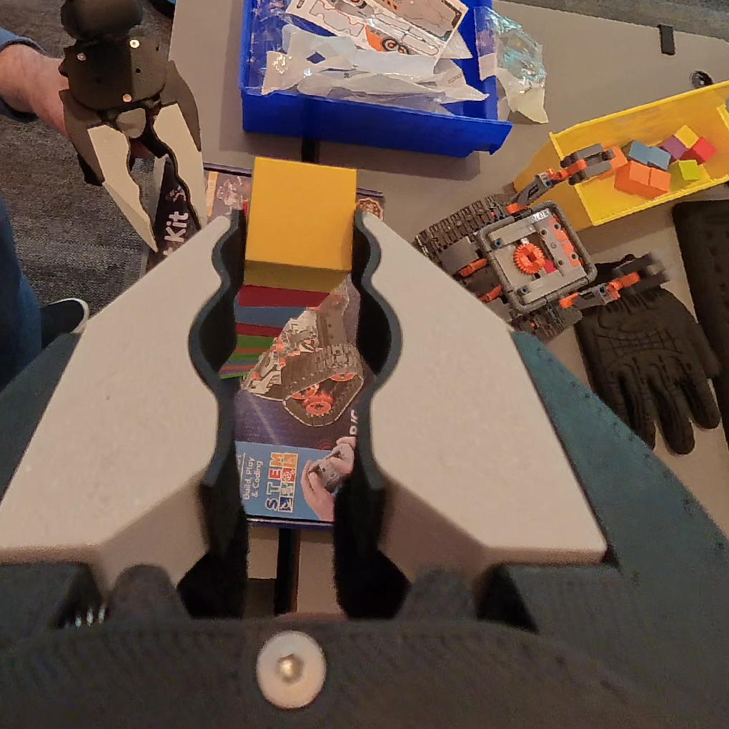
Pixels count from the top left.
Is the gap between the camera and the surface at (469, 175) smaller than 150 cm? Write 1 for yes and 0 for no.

1

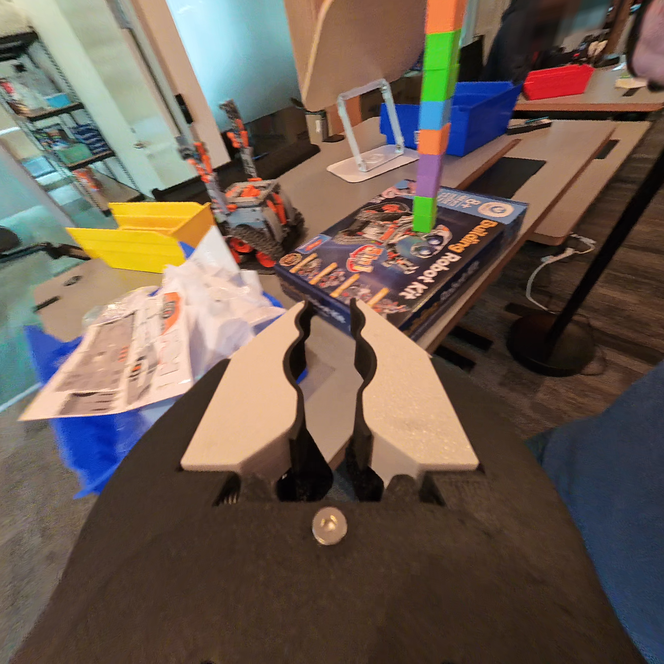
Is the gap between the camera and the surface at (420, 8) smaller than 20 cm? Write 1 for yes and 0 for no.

0

